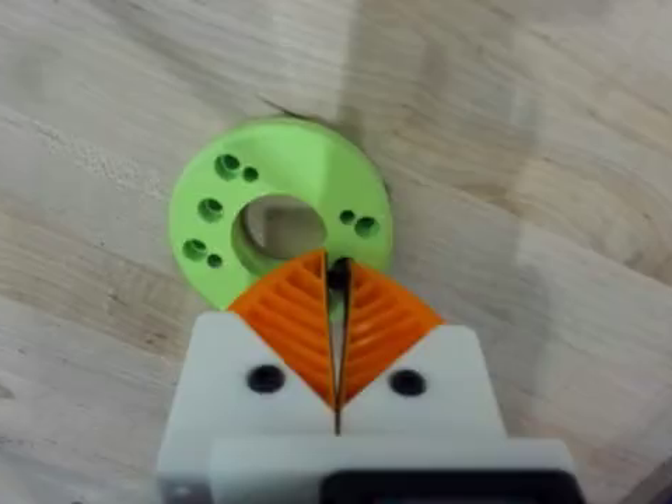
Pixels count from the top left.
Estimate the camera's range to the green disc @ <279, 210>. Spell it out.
Two hundred sixteen millimetres
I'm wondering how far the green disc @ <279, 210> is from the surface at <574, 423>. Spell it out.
One hundred eighty-seven millimetres
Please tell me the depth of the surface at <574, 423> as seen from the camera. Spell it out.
Two hundred sixty-seven millimetres
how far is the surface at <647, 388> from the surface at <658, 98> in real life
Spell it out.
One hundred forty-two millimetres
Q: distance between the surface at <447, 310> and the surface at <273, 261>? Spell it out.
Eighty-four millimetres
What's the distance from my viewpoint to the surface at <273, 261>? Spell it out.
Two hundred twenty-two millimetres
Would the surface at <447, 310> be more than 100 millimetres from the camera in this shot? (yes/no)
Yes
